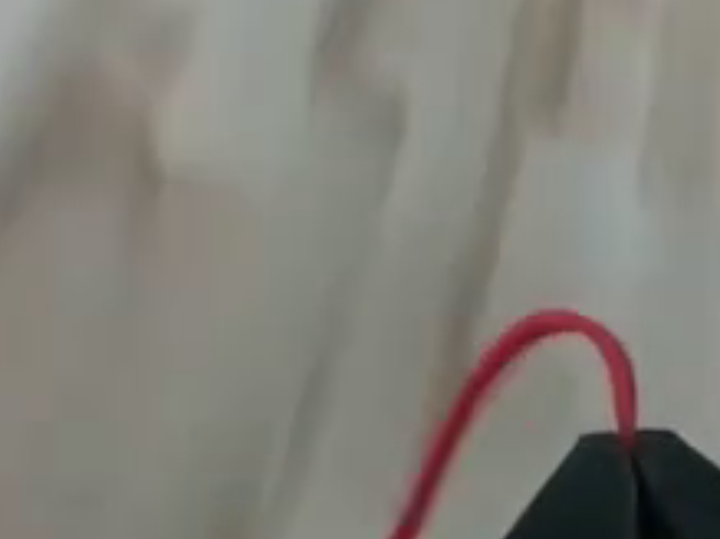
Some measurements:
Estimate depth: the spot at (70, 514). Give it in metres.
approx. 0.334 m
How far from the camera would you say the spot at (629, 192) is? Give it in metres.
approx. 0.379 m
What's the range from the camera to the spot at (626, 146)? Give it in metres.
approx. 0.389 m
which one closer to camera, the spot at (195, 488) or the spot at (90, 162)?
the spot at (195, 488)
How distant is the spot at (277, 386) from the spot at (629, 192)? Give it in metres.
approx. 0.143 m
